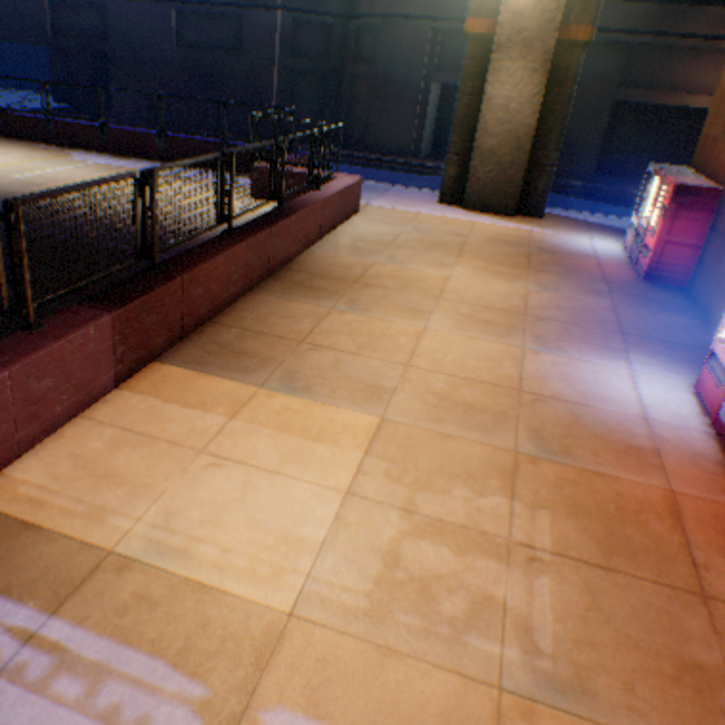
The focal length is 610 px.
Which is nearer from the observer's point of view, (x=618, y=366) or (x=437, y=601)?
(x=437, y=601)

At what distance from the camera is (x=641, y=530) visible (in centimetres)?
592

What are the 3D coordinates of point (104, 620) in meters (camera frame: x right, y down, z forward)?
(-1.82, 1.80, 4.11)

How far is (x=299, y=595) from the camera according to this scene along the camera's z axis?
4593mm

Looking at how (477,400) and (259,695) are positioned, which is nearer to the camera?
(259,695)

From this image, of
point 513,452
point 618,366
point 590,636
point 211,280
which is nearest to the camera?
point 590,636

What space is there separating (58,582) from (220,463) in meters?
1.89

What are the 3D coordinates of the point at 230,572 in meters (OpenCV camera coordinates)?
(-1.05, 1.63, 4.68)

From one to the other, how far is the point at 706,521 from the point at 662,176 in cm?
977

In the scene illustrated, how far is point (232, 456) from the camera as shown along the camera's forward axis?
6033 mm

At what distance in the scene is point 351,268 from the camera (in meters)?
12.1

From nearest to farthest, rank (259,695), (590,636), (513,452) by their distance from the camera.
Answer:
(259,695) < (590,636) < (513,452)

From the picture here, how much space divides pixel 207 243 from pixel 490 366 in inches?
180

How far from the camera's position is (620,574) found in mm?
5351

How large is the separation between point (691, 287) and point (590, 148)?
16.7m

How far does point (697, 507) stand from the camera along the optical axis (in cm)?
638

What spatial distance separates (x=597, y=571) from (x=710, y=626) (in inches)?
32.5

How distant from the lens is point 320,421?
6842mm

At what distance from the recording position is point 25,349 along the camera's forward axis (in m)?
5.47

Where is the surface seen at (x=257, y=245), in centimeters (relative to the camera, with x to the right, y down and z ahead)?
(-181, -196, 1013)

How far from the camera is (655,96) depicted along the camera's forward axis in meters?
26.2

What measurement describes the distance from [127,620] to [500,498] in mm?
3543

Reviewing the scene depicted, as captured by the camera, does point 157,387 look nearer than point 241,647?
No
